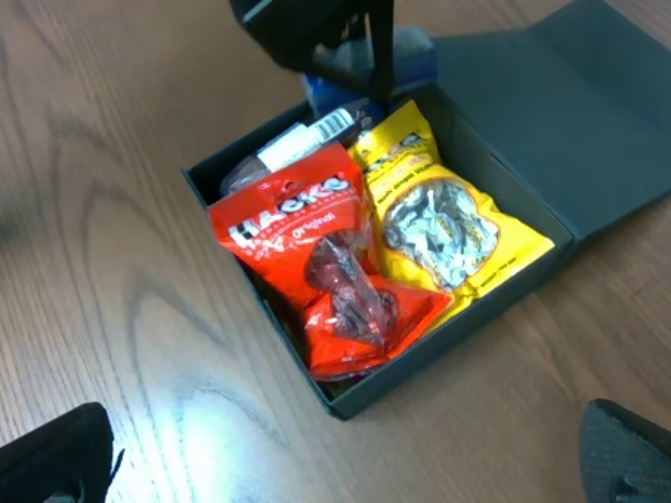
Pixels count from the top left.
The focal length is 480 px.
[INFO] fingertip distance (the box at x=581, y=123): 0.365 metres
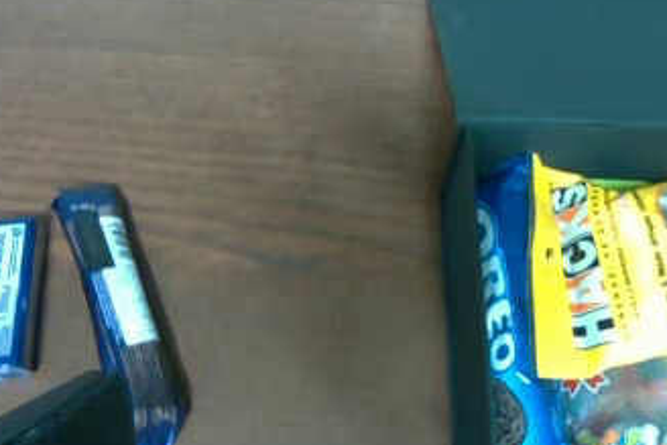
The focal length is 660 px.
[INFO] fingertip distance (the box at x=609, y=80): 0.301 metres
